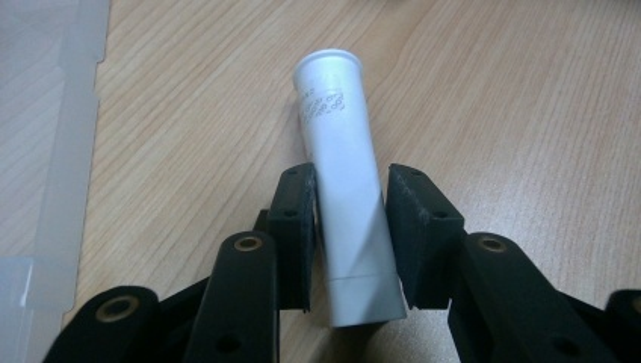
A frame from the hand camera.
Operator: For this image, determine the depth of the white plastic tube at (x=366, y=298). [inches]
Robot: Roughly 3 in
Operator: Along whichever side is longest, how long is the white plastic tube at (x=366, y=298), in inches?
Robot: Roughly 3 in
